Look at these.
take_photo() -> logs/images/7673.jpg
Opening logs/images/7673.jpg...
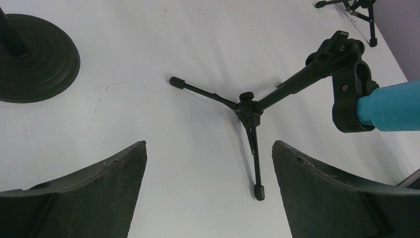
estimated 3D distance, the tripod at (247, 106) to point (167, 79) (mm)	123
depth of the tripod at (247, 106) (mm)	298
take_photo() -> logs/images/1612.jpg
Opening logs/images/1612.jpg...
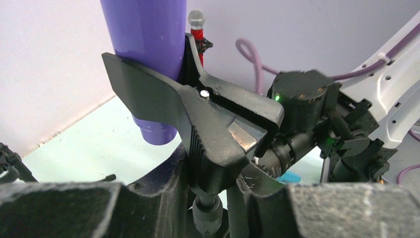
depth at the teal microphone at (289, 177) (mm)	464
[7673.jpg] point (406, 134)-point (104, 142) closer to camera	point (104, 142)
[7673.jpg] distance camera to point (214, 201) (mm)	283
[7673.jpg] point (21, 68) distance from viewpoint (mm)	233
